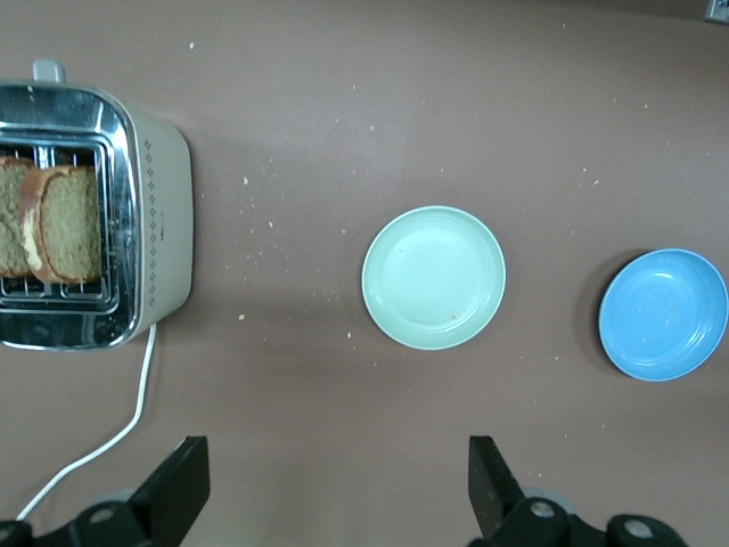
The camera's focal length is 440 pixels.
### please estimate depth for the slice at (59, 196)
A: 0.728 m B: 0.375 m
B

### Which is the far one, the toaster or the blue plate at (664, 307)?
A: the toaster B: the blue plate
B

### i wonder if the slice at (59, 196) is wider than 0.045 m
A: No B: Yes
B

